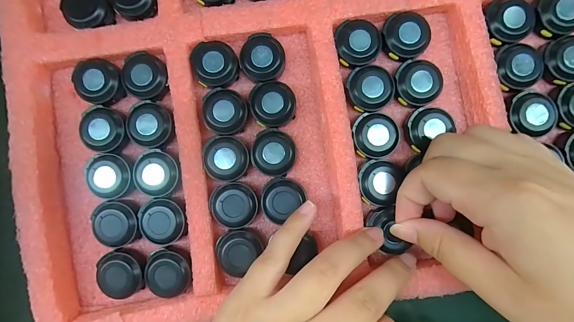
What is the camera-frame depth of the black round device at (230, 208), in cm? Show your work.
Edge pixels: (209, 205), (258, 205)
Actual size across the line of sight ≈ 3.2 cm
Size in pixels = 258 - 209 = 49 px
Focal length ≈ 280 px
Depth = focal length · actual size / size in pixels = 280 · 3.2 / 49 = 18.3 cm
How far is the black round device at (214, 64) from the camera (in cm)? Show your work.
Edge pixels: (190, 63), (238, 63)
Actual size across the line of sight ≈ 3.2 cm
Size in pixels = 238 - 190 = 48 px
Depth = focal length · actual size / size in pixels = 280 · 3.2 / 48 = 18.7 cm
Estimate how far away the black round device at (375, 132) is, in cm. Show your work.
Edge pixels: (352, 135), (399, 135)
Actual size across the line of sight ≈ 3.1 cm
Size in pixels = 399 - 352 = 47 px
Depth = focal length · actual size / size in pixels = 280 · 3.1 / 47 = 18.5 cm
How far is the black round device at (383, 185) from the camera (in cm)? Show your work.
Edge pixels: (381, 159), (381, 206)
Actual size across the line of sight ≈ 3.0 cm
Size in pixels = 206 - 159 = 47 px
Depth = focal length · actual size / size in pixels = 280 · 3.0 / 47 = 17.9 cm
